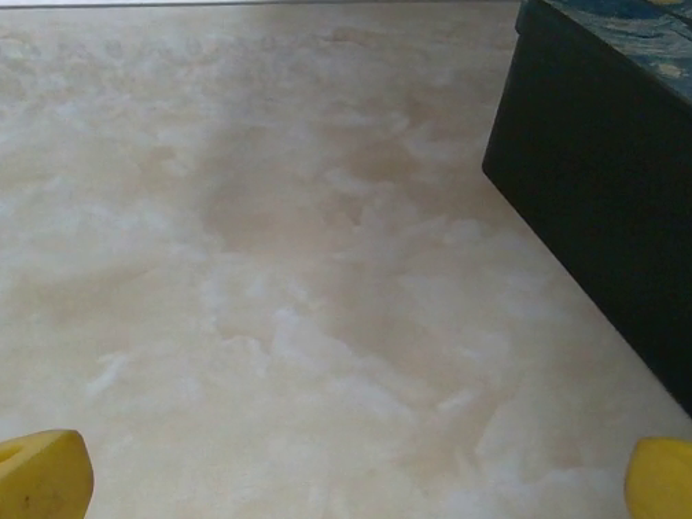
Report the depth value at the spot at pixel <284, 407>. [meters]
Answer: The camera is 0.177 meters from the spot at pixel <284, 407>.
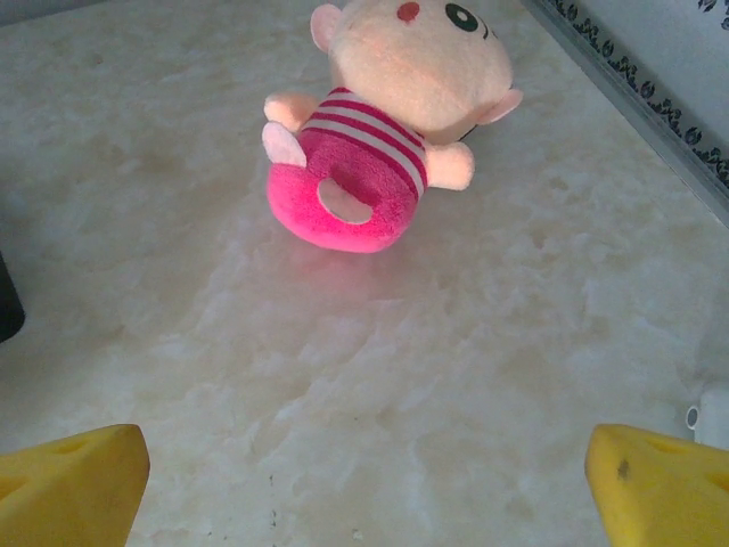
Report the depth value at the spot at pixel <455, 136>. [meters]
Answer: The camera is 0.271 meters from the spot at pixel <455, 136>.
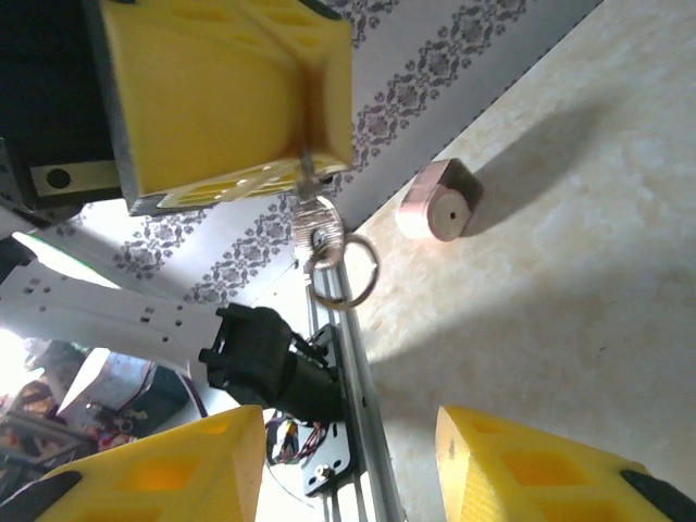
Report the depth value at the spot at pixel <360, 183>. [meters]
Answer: The camera is 0.685 meters from the spot at pixel <360, 183>.
